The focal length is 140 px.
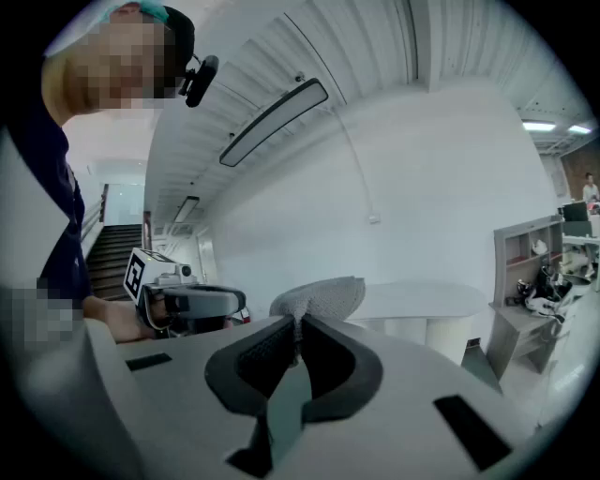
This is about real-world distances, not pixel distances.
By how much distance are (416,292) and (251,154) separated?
7.443 feet

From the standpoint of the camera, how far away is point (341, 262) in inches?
50.58

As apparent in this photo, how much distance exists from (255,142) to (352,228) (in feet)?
3.855

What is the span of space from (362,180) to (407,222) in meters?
0.517

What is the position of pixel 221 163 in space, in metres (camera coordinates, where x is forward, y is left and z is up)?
(1.238, 0.786, 0.806)

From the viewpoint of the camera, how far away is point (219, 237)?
252.5 cm

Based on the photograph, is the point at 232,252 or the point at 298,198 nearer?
the point at 298,198

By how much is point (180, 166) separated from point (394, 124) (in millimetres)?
2450

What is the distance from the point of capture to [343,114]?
1.116 meters

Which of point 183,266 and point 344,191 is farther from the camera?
point 344,191

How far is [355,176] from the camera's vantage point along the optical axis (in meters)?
1.146

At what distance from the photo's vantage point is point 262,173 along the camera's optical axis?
5.771 ft

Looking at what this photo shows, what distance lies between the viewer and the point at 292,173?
1500mm

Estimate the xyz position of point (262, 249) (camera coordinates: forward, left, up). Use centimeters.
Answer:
(185.9, 47.5, -10.3)

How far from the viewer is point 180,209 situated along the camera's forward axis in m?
1.975

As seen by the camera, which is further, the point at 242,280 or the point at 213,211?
the point at 213,211

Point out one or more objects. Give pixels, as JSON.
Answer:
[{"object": "cloth", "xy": [319, 299]}]

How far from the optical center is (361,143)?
1074 mm
